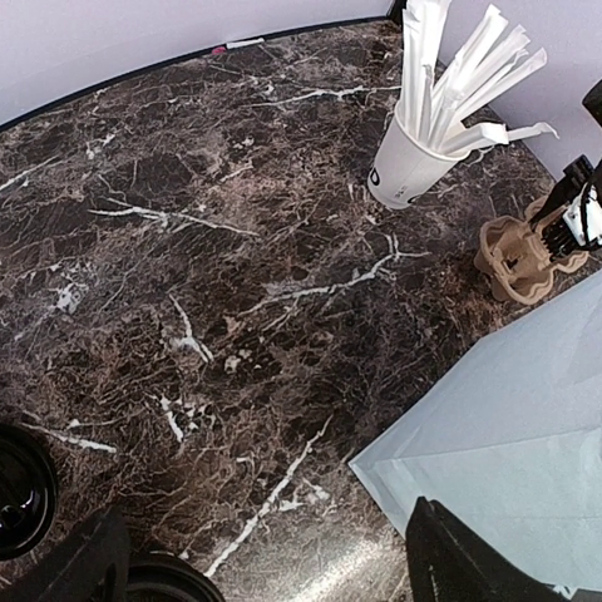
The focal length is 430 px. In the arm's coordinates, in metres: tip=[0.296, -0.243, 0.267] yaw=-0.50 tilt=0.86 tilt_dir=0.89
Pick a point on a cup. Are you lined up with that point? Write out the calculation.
Cup: pixel (408, 168)
Spot straight below the gripper: (202, 498)
Offset right in the image ≈ 0.186 m
Offset up in the image ≈ 0.299 m
Image right, in the arm's axes = (cos(yaw), sin(yaw)) = (cos(-0.50), sin(-0.50)) = (0.878, -0.479)
Image up, in the arm's axes = (-sin(yaw), cos(yaw)) = (0.479, 0.878)
Move = offset right × image right + offset up × image up = 0.186 × (0.878, -0.479) + 0.299 × (0.479, 0.878) = (0.307, 0.173) m
New position = tip + move = (0.296, -0.243) + (0.307, 0.173) = (0.603, -0.070) m
Length of the move = √(0.307² + 0.173²) = 0.352 m
Lined up (within 0.02 m)? 0.352 ≥ 0.02, so no
